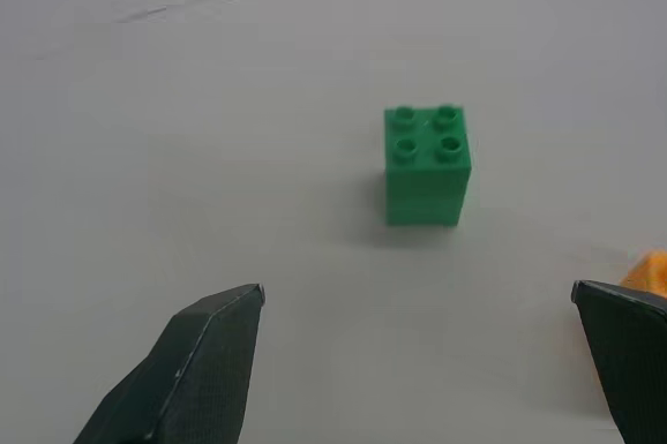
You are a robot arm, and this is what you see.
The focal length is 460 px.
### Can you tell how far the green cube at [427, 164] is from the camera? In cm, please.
About 15.4 centimetres

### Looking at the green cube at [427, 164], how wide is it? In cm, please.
About 2.8 centimetres

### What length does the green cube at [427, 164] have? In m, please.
About 0.044 metres

